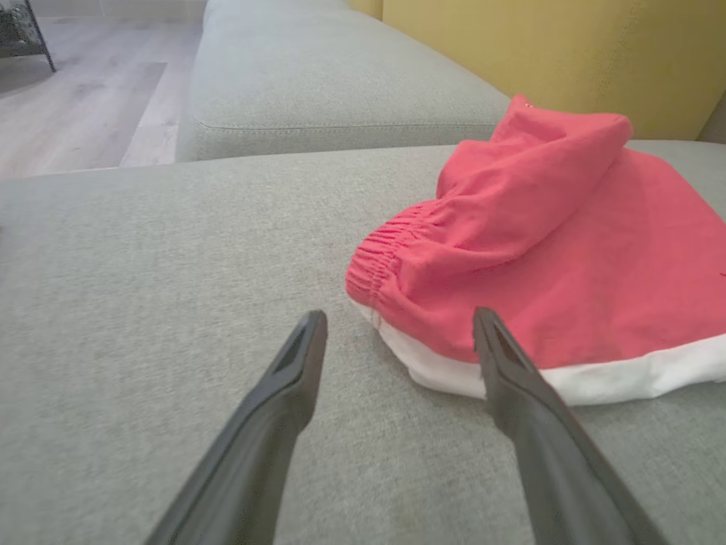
- How far does the spot at pixel (438,317) lie from the point of view of this shot in millimeters?
- 131 mm
- Tell me which of the spot at pixel (157,94) and the yellow backrest at (556,52) is more distant from the lens.
- The spot at pixel (157,94)
- From this vantage point, how far off is the spot at pixel (246,26) in millimeters?
- 843 mm
- Depth-wise, which is further back, the spot at pixel (690,31) or the spot at pixel (284,178)?
- The spot at pixel (690,31)
- Give me the depth of the spot at pixel (41,111). I need it in millimeters.
- 1382 mm
- Camera distance of the spot at pixel (456,289) in millimeters?
- 140 mm
- Could you work out the distance between the spot at pixel (246,26) and the yellow backrest at (556,52) in millimeters?
- 649 mm
- How far off is the spot at pixel (41,111) from the spot at pixel (456,289) in millimeters?
- 1800 mm
